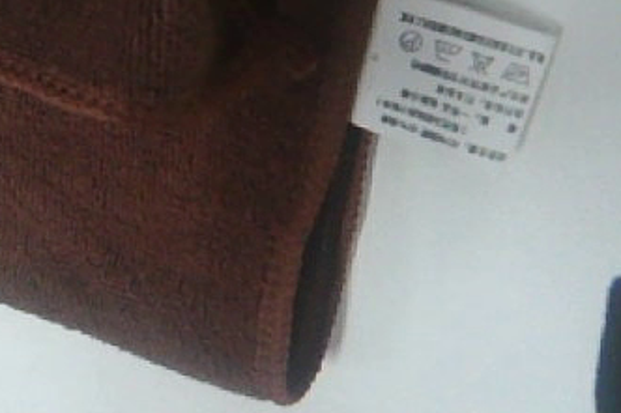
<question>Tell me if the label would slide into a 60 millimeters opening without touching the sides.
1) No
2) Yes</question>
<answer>2</answer>
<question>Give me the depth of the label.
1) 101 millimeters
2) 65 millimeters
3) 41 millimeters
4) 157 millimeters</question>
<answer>4</answer>
